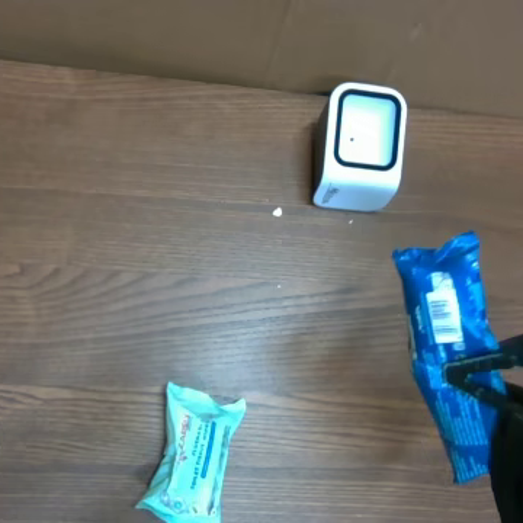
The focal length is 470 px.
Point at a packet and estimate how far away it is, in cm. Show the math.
Pixel: (440, 270)
Edges: (413, 367), (493, 352)
Apparent span = √((493 − 413)² + (367 − 352)²) = 81 px
True span ≈ 5.2 cm
Distance from the camera = focal length × true span ÷ apparent span = 470 × 5.2 ÷ 81 = 30.2 cm
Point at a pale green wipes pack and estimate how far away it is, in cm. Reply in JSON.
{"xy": [182, 499], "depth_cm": 41.8}
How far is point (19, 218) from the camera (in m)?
0.507
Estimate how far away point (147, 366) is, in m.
0.482
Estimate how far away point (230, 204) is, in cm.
54.8
